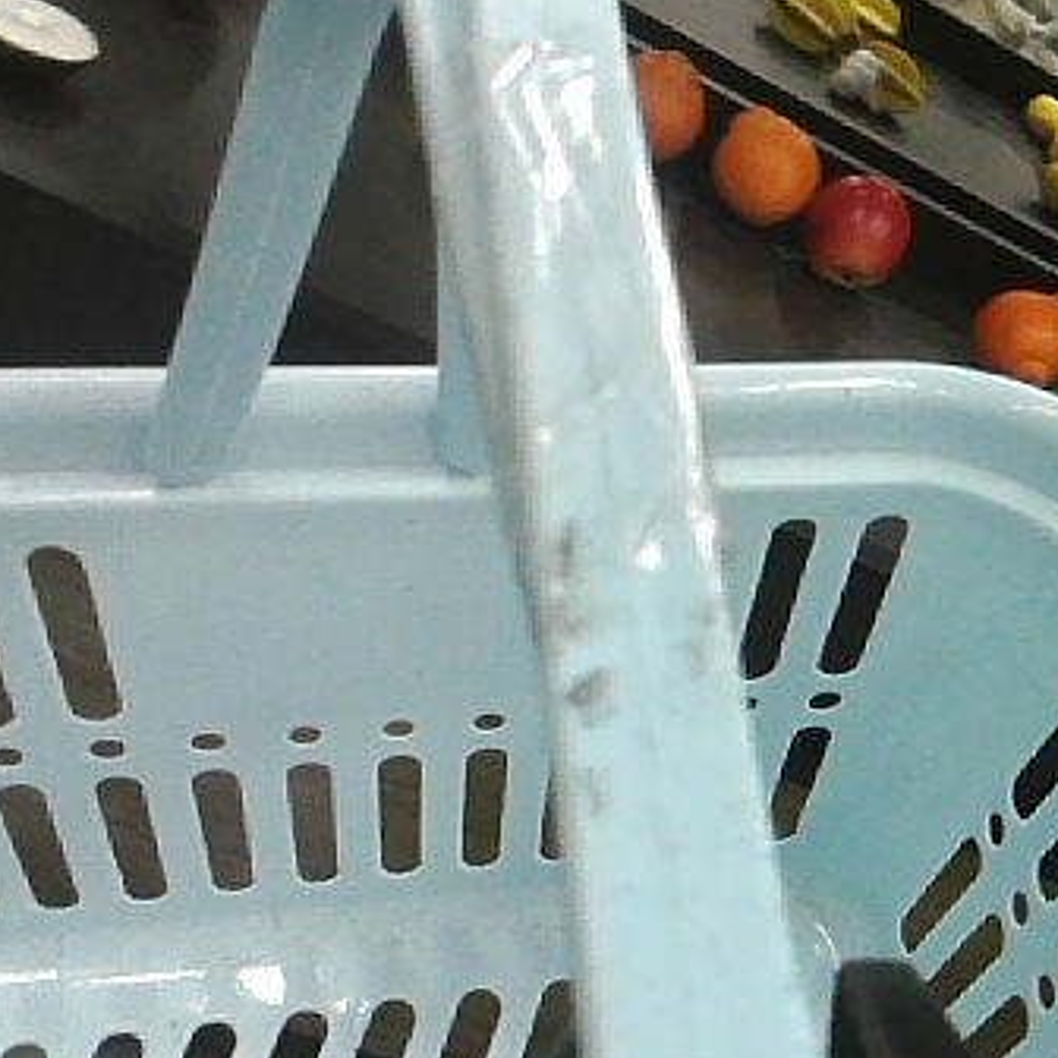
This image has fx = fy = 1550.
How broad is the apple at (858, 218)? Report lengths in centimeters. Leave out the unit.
9.7

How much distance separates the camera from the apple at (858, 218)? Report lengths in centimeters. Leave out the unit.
139.8

